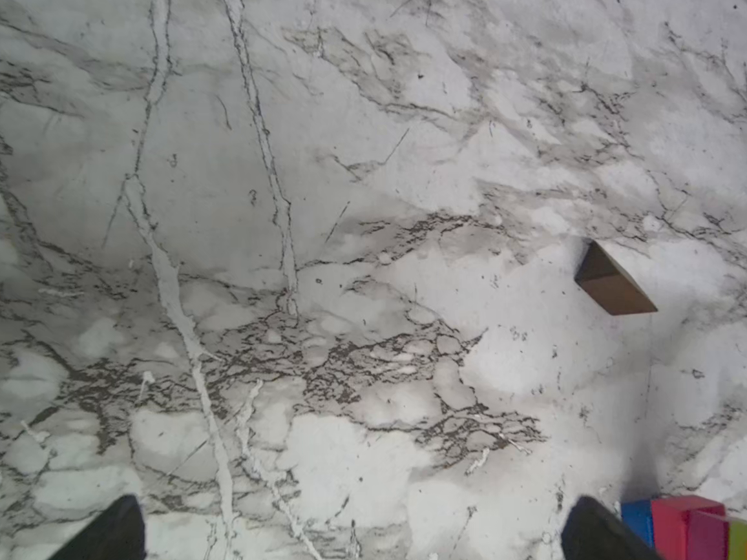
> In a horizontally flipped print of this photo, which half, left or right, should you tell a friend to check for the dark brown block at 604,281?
left
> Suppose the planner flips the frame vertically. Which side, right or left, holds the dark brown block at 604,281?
right
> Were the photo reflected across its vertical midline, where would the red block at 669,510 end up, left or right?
left
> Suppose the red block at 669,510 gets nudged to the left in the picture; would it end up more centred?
yes
